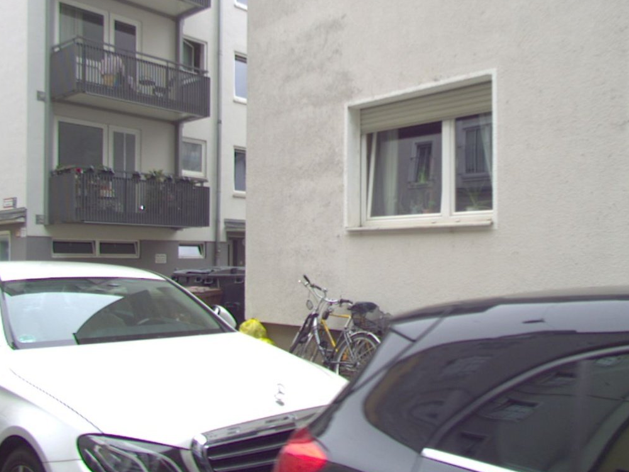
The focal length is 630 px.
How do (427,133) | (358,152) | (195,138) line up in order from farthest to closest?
(195,138) > (427,133) > (358,152)

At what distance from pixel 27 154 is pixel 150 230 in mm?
3408

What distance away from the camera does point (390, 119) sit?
23.5 ft

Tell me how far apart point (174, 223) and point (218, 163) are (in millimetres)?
3167

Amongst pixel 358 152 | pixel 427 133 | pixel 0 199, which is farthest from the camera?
pixel 0 199

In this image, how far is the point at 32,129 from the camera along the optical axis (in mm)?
14693

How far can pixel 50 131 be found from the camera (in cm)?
1476

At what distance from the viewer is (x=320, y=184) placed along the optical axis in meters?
7.71

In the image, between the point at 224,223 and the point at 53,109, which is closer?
the point at 53,109

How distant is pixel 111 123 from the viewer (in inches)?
632

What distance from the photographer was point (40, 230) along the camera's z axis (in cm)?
1478

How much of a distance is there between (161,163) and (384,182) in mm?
10548

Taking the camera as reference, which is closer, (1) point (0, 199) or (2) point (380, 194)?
(2) point (380, 194)

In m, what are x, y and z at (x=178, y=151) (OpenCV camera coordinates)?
(-3.62, -2.20, 17.15)

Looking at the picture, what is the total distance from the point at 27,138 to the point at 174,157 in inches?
148

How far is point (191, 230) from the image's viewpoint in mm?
17582

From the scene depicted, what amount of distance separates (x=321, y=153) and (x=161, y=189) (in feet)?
31.9

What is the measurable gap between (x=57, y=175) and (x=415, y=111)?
1029cm

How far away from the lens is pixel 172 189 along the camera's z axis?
16.4 meters

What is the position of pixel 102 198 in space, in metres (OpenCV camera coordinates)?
(-4.68, -0.80, 14.36)

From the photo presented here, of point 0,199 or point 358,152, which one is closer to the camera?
point 358,152

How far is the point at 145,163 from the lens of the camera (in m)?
16.7

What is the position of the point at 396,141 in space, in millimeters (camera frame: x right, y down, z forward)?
(1005, -1124, 7618)
